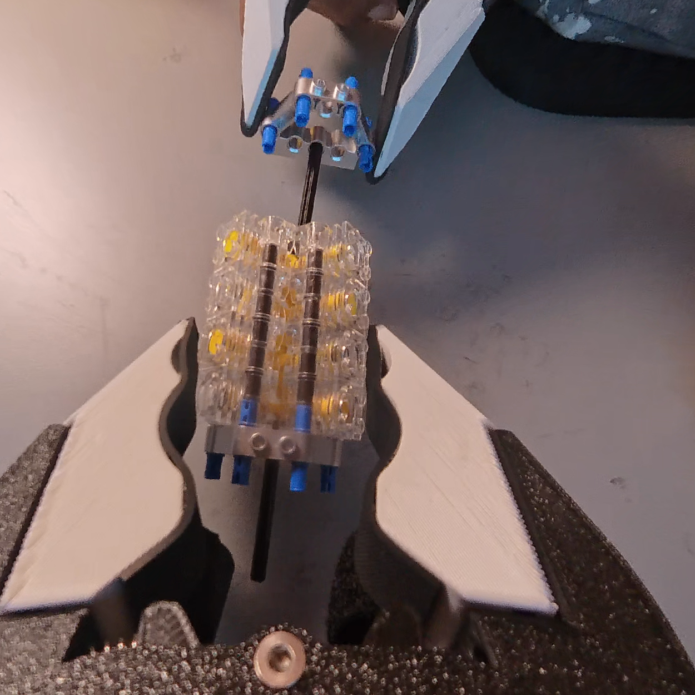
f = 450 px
Operator: Camera-wise, the spot at pixel [86, 549] or the spot at pixel [441, 184], which is closer?
Robot: spot at pixel [86, 549]
Operator: Please report the distance between the lens and the spot at pixel [262, 29]. (Unit: millimetres)
Robot: 154
Operator: Tell me the distance between the camera and the thin black rod at pixel [308, 194]. (Unit: millimetres)
Robot: 170
